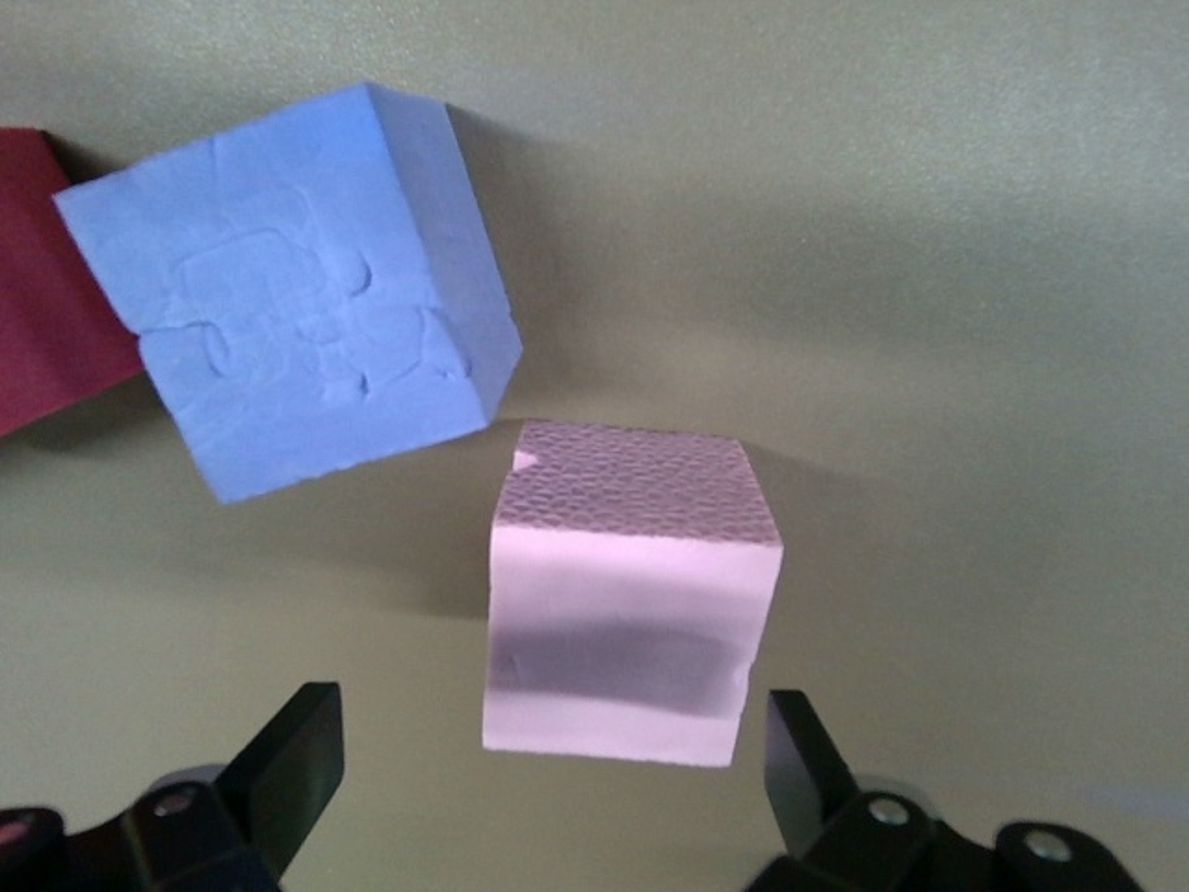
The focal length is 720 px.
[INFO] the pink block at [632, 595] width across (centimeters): 5.9
